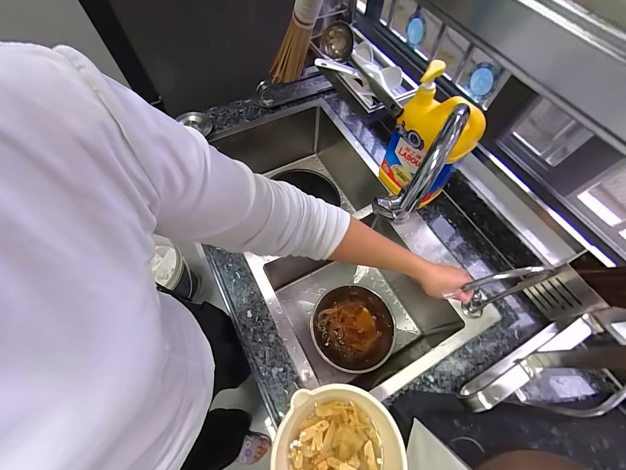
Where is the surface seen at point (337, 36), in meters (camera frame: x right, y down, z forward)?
(0.059, -0.479, 0.651)

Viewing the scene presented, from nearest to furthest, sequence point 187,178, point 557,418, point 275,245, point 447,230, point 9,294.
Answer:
1. point 9,294
2. point 187,178
3. point 275,245
4. point 557,418
5. point 447,230

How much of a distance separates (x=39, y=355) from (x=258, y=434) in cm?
119.2

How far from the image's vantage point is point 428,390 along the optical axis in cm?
48.6

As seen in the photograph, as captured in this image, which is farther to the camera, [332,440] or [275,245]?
[332,440]

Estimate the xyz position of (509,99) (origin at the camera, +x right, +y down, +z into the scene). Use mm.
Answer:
(402, -276, 552)

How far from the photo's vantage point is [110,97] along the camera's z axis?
16.9cm

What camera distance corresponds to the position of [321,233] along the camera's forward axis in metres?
0.372

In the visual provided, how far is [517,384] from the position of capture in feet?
1.425

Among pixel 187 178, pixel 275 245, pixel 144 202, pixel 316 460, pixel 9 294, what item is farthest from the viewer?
pixel 316 460

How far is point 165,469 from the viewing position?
0.325 meters

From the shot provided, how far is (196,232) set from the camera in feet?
0.832

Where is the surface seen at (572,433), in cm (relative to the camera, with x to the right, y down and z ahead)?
(44.6, 34.1, 46.4)

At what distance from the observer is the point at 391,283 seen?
775 millimetres

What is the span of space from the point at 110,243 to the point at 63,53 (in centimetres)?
11.8

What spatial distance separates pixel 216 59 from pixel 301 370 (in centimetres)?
79.0

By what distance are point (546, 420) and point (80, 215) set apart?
704mm

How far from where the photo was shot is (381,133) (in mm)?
812

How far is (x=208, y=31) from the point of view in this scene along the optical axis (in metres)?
0.665

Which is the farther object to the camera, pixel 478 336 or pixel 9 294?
pixel 478 336

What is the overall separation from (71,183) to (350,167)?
0.913 meters

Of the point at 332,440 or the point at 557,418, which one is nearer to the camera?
the point at 332,440

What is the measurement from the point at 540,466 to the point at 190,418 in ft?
1.698
